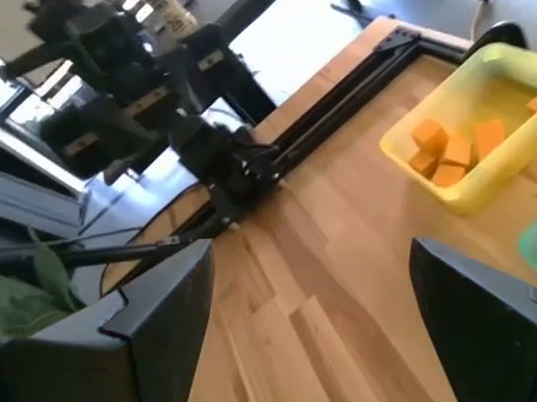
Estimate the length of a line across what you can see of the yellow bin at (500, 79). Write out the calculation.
True size ≈ 14.2 cm
Edge pixels: (451, 75), (529, 162)
Size in the image = √((529 - 451)² + (162 - 75)²) = 117 px
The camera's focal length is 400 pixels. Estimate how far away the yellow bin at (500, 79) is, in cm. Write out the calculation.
Depth = focal length · true size / size in the image = 400 · 14.2 / 117 = 48.5 cm
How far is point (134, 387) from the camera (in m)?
0.061
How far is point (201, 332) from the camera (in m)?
0.095
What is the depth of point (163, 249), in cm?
65.5
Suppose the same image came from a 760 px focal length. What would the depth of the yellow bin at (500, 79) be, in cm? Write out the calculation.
Depth = focal length · true size / size in the image = 760 · 14.2 / 117 = 92.2 cm
